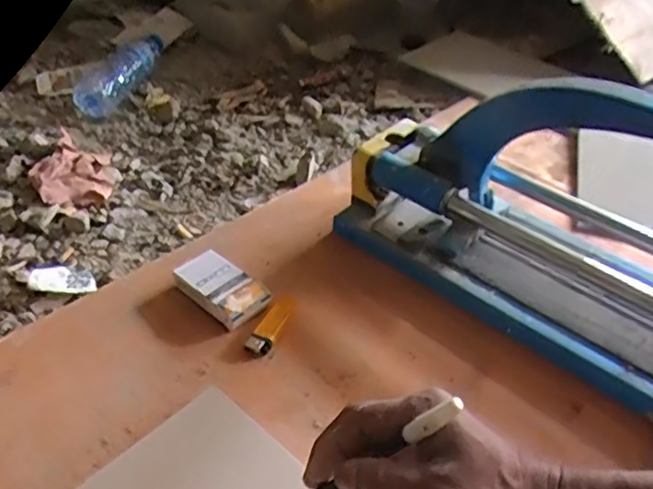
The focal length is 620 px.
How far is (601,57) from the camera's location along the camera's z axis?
3.562ft

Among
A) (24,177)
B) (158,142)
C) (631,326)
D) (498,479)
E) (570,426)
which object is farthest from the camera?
(158,142)

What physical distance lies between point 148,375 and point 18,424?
110mm

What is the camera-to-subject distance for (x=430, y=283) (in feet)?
2.123

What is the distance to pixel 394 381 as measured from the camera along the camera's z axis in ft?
1.872

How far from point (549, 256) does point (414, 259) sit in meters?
0.136

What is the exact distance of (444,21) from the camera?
1.230 metres

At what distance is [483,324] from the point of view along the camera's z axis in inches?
24.21

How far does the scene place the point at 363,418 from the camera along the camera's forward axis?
1.184 ft

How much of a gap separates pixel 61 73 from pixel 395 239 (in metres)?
0.682

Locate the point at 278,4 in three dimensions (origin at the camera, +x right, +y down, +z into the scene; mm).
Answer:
(-86, -427, 1099)

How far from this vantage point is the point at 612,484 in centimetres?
32.2

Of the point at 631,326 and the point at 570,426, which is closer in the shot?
the point at 570,426

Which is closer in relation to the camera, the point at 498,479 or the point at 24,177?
the point at 498,479

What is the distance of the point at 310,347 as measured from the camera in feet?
1.949

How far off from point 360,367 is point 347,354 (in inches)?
0.75

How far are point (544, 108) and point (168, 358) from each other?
1.343 ft

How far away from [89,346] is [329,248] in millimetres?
276

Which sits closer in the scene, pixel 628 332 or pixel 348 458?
pixel 348 458

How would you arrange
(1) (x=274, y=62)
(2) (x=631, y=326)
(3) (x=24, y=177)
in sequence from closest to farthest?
(2) (x=631, y=326) → (3) (x=24, y=177) → (1) (x=274, y=62)

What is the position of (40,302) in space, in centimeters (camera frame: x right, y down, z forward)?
(-30.8, 6.3, 66.5)

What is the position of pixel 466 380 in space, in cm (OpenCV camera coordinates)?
(13.0, 12.7, 57.4)

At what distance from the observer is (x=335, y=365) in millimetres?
581
